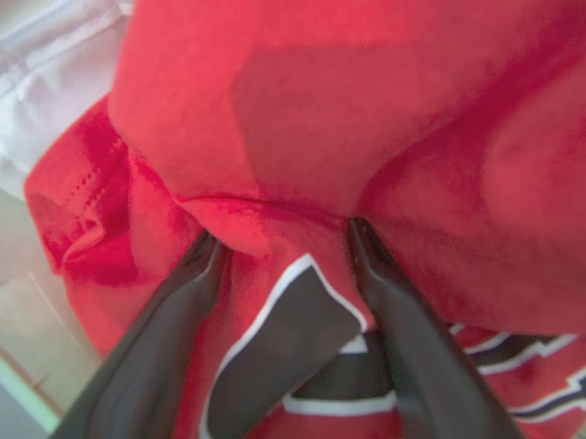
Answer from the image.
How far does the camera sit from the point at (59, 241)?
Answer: Approximately 9.0 cm
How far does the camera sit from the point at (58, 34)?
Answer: Approximately 7.2 cm
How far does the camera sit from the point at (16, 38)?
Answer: Approximately 6.6 cm
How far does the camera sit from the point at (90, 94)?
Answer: Approximately 8.8 cm
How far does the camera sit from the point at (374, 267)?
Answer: Approximately 8.2 cm
